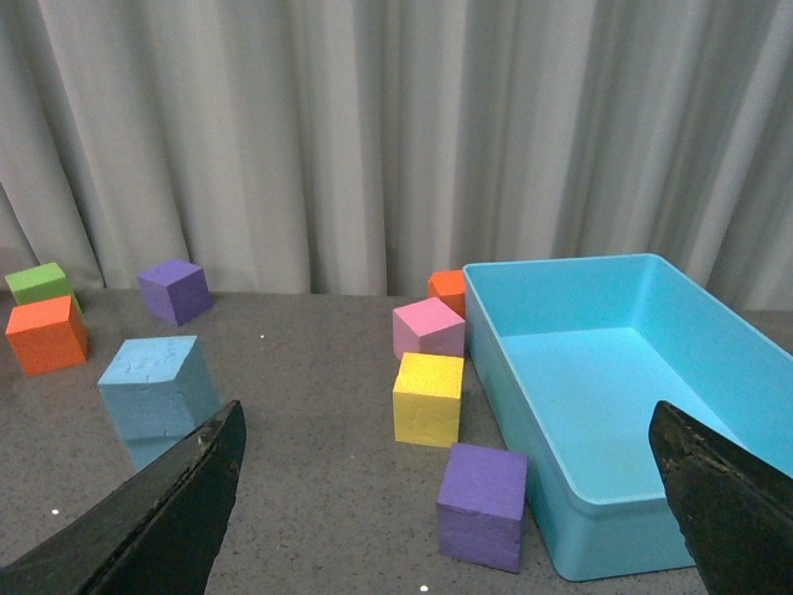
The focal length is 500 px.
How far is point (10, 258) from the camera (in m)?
0.71
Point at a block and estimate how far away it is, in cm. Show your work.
Location: (483, 489)
Endpoints: (473, 561), (493, 449)
Apparent span = √((493 − 473)² + (561 − 449)²) = 114 px
Real span ≈ 8.1 cm
Depth = focal length × real span ÷ apparent span = 500 × 8.1 ÷ 114 = 35.5 cm
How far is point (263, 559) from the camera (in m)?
0.37
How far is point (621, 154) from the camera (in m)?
0.65
